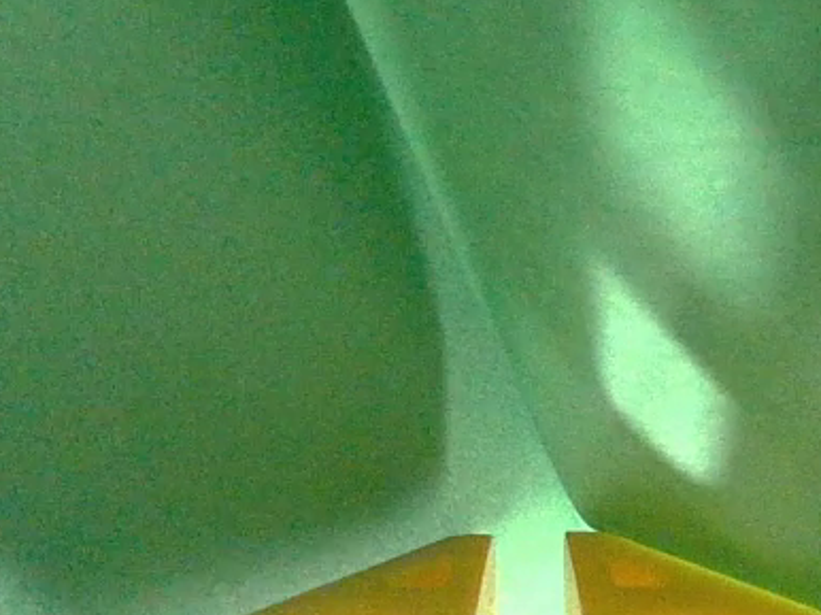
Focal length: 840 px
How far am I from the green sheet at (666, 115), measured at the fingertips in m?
About 0.05 meters.
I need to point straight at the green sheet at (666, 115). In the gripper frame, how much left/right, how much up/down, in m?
Right: 0.01 meters, up: 0.05 meters.
